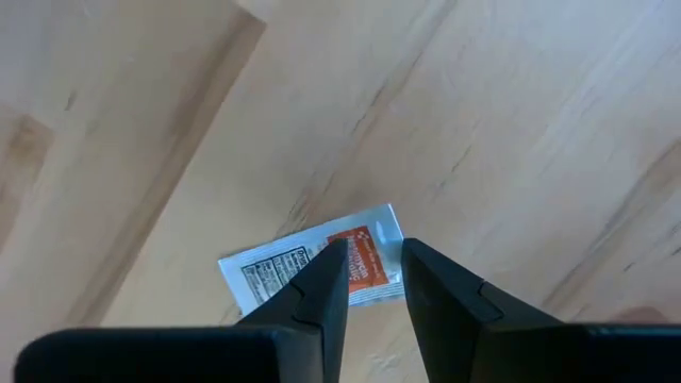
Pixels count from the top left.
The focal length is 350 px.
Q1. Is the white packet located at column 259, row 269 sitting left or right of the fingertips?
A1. left

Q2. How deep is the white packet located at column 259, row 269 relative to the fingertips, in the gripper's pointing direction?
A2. 1.4 centimetres

